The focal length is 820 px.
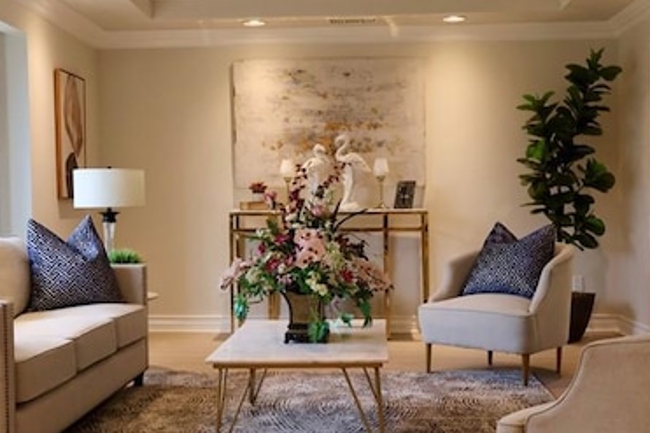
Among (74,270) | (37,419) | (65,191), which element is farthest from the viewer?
(65,191)

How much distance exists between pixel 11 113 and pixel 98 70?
1.45m

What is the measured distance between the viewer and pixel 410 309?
6332 millimetres

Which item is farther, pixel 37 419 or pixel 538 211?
pixel 538 211

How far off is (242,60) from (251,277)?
11.1 ft

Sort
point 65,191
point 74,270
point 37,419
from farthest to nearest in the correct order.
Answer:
point 65,191 → point 74,270 → point 37,419

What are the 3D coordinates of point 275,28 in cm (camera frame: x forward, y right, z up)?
(630, -38, 144)

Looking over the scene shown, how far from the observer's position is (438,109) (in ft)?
20.8

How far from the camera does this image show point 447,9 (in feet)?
18.9

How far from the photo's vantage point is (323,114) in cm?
634

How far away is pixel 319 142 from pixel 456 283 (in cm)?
188

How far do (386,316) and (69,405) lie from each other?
302 centimetres

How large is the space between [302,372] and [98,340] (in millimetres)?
1484

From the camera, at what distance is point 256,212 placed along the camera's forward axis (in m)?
5.62

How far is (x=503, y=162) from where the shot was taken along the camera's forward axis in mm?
6357

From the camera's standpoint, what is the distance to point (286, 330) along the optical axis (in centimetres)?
360

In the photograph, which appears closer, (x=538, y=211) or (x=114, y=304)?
(x=114, y=304)

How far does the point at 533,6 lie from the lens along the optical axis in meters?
5.78

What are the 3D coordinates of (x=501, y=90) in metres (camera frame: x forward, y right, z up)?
(6.35, 1.36, 0.97)

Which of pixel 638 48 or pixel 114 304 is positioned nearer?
pixel 114 304

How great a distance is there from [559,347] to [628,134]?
215 centimetres

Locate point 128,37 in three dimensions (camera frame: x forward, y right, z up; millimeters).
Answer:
(6388, -1536, 1397)

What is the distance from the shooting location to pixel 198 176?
21.2 ft
